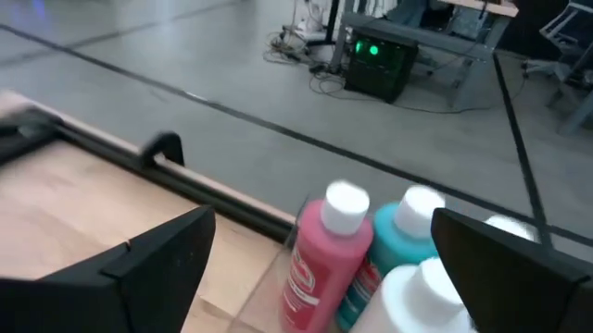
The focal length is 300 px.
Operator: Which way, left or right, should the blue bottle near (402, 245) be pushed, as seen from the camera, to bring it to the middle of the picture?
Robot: left
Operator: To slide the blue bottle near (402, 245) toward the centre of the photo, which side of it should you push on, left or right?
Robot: right
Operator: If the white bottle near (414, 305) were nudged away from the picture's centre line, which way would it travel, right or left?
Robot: right
